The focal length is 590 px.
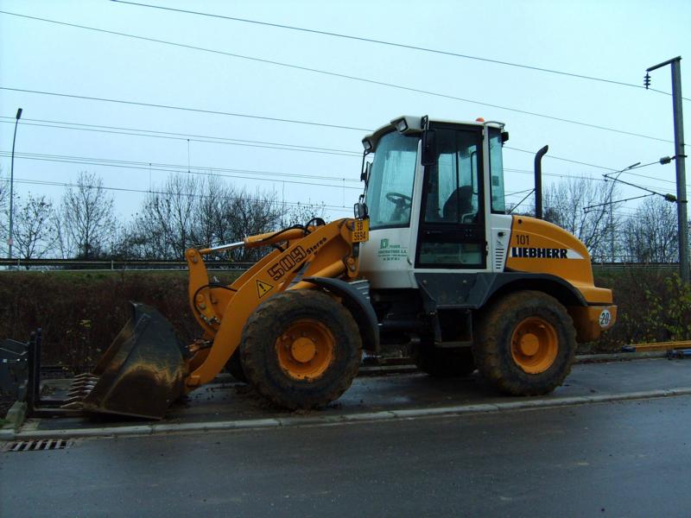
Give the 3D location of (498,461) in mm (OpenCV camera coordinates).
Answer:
(1319, 1742, 5039)

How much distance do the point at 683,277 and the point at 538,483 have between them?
33.6 ft

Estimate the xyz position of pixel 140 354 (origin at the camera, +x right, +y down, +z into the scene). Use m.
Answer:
(-2.07, 0.96, 5.91)

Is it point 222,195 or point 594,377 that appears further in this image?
point 222,195

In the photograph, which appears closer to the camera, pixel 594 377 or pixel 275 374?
pixel 275 374

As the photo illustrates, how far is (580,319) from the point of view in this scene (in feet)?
27.1

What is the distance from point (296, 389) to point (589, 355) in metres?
7.05

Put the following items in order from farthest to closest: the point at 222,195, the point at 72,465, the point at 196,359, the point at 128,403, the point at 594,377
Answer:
the point at 222,195 → the point at 594,377 → the point at 196,359 → the point at 128,403 → the point at 72,465

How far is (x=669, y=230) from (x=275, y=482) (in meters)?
40.7

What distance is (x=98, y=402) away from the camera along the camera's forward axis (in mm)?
5773

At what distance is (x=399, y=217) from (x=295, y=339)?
2.09m

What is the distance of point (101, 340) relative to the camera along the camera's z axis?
370 inches

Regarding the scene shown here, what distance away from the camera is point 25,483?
14.4 feet

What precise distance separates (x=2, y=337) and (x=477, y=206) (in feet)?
23.8

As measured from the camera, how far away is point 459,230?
7.45 meters

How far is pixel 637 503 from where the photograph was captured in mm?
4070

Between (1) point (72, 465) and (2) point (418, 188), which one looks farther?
(2) point (418, 188)

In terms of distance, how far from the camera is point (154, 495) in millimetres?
4203

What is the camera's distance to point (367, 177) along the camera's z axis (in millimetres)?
8211

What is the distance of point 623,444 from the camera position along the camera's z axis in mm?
5531

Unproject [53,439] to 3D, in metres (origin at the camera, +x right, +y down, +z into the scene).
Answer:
(-2.72, 1.68, 5.46)

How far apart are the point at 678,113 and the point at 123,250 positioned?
24347mm

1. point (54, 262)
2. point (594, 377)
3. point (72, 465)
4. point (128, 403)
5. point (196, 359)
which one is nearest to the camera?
point (72, 465)
